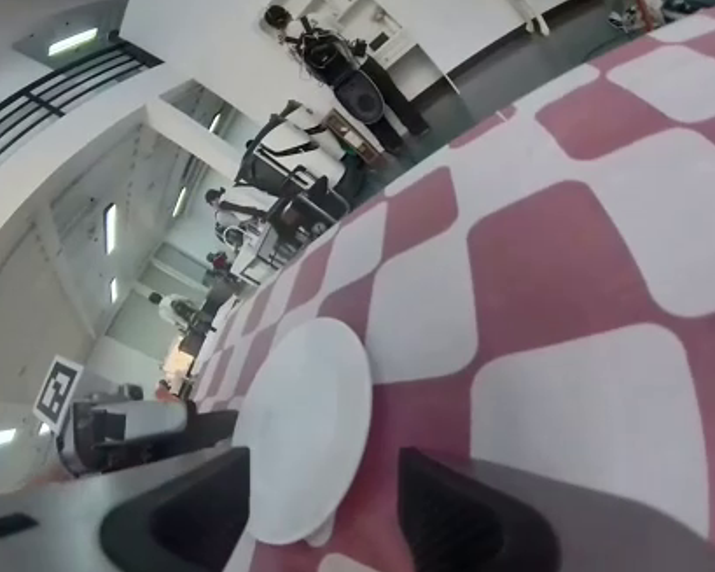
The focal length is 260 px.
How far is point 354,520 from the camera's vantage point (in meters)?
0.094

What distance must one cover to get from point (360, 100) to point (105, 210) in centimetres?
318.9

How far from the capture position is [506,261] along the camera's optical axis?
0.401 ft

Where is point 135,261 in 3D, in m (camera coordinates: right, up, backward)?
(-4.067, 0.578, -3.928)

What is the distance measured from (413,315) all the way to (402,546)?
111mm

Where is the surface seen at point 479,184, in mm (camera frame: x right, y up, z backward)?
(81, 67, -167)

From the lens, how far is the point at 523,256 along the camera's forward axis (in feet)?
0.383

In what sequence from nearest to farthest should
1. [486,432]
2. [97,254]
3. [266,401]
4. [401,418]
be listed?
[486,432]
[401,418]
[266,401]
[97,254]

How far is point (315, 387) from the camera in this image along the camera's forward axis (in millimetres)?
168

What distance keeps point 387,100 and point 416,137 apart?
1.395ft

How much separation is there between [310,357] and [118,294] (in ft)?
18.889

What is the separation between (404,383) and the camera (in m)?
0.124

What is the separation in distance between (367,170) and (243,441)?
9.510 ft

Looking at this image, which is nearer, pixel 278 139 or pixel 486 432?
pixel 486 432

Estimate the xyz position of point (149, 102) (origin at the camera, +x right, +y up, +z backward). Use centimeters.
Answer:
(-212.5, 207.2, -207.5)

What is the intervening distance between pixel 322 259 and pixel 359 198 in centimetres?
229.0

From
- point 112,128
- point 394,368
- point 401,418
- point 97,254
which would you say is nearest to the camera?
point 401,418

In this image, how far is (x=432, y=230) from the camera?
0.580 feet

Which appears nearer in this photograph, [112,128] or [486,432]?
[486,432]

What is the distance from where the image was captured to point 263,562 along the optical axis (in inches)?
4.09

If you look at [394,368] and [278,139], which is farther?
[278,139]

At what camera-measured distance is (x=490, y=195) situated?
0.155m

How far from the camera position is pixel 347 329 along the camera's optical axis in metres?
0.162
